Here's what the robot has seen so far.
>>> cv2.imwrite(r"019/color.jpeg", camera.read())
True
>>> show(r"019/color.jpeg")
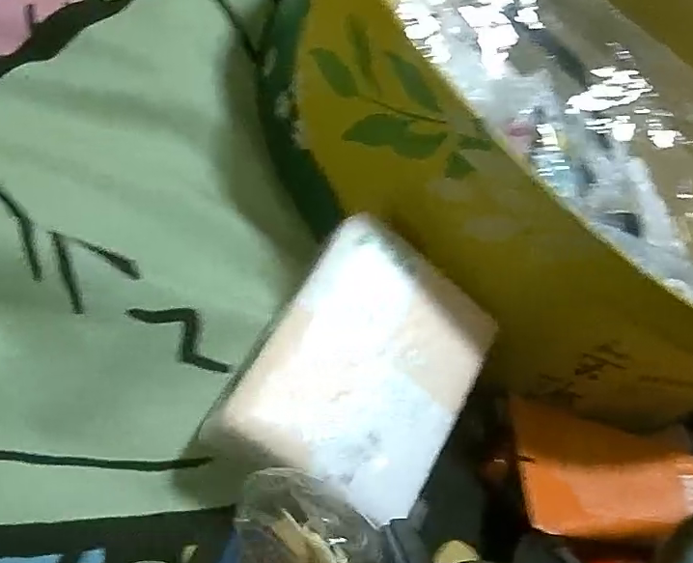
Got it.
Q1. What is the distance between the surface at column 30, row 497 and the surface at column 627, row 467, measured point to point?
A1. 7.4 in

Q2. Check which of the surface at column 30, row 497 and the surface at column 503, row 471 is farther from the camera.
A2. the surface at column 503, row 471

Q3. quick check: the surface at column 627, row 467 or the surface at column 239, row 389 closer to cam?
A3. the surface at column 239, row 389

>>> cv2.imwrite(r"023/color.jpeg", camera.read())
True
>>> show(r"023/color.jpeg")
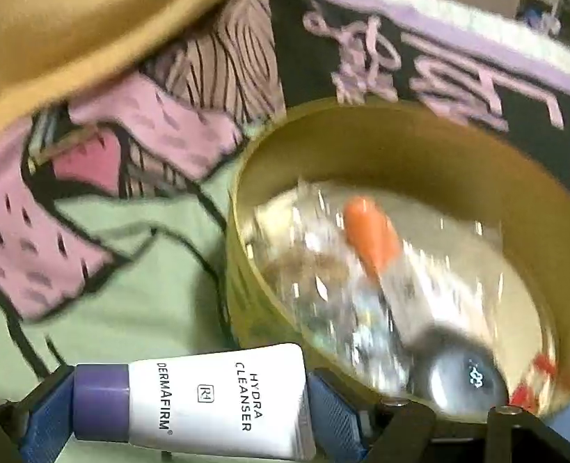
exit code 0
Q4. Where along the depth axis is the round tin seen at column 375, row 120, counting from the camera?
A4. 16.9 in

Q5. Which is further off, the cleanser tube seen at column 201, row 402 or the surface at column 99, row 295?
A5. the surface at column 99, row 295

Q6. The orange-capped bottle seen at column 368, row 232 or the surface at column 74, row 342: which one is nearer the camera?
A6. the surface at column 74, row 342

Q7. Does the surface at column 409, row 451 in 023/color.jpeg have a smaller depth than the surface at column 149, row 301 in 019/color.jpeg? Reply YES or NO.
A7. YES

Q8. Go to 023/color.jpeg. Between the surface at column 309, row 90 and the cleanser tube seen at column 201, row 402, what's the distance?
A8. 18.8 in

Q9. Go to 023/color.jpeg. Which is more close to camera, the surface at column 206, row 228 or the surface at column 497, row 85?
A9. the surface at column 206, row 228

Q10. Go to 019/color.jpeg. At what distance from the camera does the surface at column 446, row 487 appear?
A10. 8.5 in

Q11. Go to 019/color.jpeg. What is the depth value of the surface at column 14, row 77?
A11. 8.7 in

